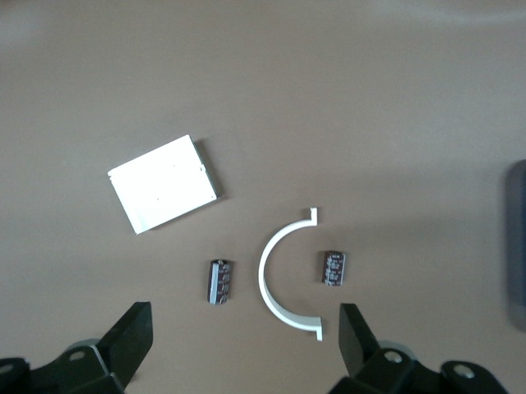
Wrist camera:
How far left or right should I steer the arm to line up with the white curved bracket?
76 millimeters to the right, approximately.
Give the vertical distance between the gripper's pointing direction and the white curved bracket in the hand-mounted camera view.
I'd say 152 millimeters down.
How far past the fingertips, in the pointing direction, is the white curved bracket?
304 millimeters forward.
